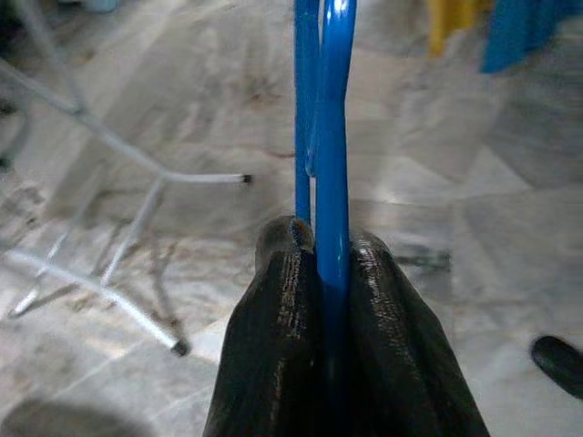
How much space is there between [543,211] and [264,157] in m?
0.71

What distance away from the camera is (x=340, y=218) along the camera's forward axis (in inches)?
2.78

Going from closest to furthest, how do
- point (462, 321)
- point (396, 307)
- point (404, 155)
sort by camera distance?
point (396, 307) → point (462, 321) → point (404, 155)

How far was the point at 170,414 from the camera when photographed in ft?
2.61

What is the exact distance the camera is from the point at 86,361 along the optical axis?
907 millimetres

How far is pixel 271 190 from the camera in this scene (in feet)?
3.31

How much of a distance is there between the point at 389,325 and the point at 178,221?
104.7 cm

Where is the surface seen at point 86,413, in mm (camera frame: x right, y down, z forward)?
(-476, 451, 845)

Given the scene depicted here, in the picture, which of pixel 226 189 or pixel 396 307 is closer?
pixel 396 307

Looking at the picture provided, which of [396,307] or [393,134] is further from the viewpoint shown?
[393,134]

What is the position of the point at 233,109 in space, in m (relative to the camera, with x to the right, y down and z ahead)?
(-0.202, -0.356, 1.229)

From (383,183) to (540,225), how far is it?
0.36 meters

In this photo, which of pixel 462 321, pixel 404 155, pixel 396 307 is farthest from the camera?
pixel 404 155

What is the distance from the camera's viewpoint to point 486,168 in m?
0.89

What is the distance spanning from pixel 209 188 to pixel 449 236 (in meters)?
0.66

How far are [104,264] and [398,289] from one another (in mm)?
1138

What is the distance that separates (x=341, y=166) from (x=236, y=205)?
96.3 cm

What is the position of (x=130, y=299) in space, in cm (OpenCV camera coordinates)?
(-42.9, 21.7, 96.8)

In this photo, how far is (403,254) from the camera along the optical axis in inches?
33.33

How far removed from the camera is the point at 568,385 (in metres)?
0.63

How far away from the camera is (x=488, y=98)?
978mm

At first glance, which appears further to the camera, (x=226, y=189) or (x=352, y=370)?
(x=226, y=189)

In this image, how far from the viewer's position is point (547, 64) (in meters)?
0.99
